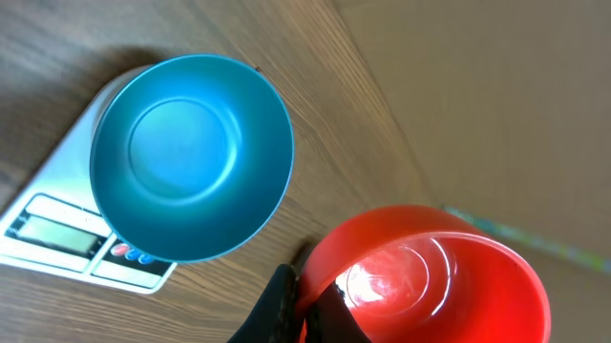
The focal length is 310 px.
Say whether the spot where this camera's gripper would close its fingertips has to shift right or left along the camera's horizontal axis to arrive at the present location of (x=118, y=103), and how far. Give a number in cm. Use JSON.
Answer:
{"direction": "left", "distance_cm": 12.4}

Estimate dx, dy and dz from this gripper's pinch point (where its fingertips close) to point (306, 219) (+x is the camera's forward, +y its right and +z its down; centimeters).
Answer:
(40.4, 0.2, 4.3)

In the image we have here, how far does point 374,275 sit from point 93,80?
28.5 cm

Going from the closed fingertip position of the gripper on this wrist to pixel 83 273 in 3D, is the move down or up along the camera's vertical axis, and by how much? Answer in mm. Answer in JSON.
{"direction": "down", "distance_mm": 59}

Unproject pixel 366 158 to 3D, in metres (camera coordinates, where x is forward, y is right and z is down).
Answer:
(0.575, 0.110, -0.025)

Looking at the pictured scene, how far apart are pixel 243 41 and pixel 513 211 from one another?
68.9 centimetres

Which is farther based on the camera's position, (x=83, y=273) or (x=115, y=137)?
(x=83, y=273)

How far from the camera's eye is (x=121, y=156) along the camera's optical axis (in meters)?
0.254

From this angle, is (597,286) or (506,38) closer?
(506,38)

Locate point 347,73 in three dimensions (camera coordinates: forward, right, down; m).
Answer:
(0.485, 0.063, -0.154)

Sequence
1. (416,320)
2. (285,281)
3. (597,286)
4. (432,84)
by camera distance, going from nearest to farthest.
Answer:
(285,281), (416,320), (432,84), (597,286)

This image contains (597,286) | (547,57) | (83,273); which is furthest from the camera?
(597,286)

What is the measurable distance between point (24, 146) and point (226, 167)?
6.40 inches

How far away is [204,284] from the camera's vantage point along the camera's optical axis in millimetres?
391

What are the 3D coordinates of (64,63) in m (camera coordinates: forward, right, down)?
(0.247, -0.195, -0.088)

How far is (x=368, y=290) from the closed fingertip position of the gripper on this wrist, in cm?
2.3

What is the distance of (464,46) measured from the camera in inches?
15.31

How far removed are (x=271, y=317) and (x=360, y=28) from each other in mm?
467

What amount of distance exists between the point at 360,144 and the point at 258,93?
31.0 cm

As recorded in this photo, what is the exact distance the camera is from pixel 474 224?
89.1 centimetres

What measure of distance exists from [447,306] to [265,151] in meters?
0.236

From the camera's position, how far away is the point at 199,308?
15.49 inches

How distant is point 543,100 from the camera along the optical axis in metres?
0.397

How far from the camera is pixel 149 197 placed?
0.910ft

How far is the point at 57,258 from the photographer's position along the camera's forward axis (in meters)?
0.261

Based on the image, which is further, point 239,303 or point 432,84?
point 432,84

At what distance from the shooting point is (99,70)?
26.5 centimetres
